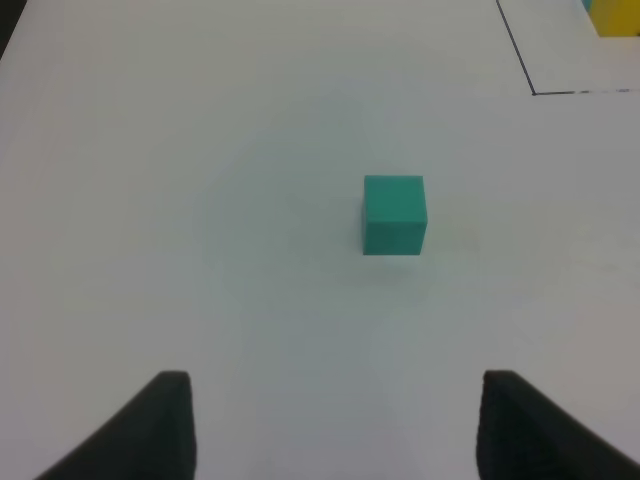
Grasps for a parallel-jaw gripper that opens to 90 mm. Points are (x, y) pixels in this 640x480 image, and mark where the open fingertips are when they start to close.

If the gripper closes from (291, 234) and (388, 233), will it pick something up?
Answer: No

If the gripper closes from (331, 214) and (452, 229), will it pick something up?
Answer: Yes

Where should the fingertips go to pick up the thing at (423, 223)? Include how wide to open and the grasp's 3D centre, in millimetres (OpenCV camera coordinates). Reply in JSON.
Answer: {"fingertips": [[346, 220], [435, 223]], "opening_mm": 62, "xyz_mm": [46, -16, 423]}

